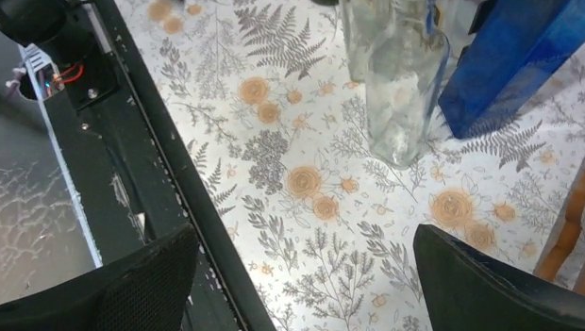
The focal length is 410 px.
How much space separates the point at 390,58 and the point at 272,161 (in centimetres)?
23.6

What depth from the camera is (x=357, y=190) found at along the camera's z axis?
47.5cm

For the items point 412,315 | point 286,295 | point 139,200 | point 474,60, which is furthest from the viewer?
point 139,200

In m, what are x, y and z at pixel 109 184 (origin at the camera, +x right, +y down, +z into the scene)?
(-0.237, 0.025, 0.539)

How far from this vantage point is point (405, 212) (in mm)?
454

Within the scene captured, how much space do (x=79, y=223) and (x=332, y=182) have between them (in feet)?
1.072

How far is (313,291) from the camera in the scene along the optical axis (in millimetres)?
444

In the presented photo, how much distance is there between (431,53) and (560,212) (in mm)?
258

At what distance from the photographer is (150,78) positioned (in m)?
0.593

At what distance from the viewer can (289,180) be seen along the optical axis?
0.495 m

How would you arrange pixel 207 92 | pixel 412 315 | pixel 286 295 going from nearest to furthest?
pixel 412 315
pixel 286 295
pixel 207 92

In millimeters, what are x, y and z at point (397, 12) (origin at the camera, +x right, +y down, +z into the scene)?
(69, -99, 267)

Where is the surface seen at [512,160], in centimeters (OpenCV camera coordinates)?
(25.0, -0.5, 45.1)

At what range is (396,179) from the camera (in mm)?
470

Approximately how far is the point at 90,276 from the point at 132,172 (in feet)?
1.544

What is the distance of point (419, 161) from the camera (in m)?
0.471

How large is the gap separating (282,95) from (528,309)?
0.484 metres

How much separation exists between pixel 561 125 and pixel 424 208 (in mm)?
186

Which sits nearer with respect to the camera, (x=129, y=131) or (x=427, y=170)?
(x=427, y=170)

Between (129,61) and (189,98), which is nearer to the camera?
(189,98)

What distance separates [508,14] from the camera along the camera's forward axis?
1.076ft

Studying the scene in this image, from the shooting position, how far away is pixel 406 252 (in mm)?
439

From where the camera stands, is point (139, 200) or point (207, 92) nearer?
point (139, 200)
